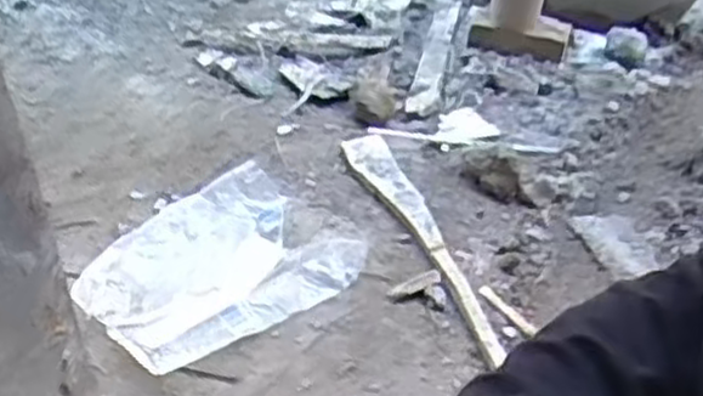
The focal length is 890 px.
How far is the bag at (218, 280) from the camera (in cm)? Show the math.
Edges: (135, 360), (359, 235)
True span ≈ 23.7 cm
Apparent span = √((359 - 135)² + (360 - 235)²) = 257 px
Depth = focal length × true span / apparent span = 890 × 23.7 / 257 = 82.1 cm
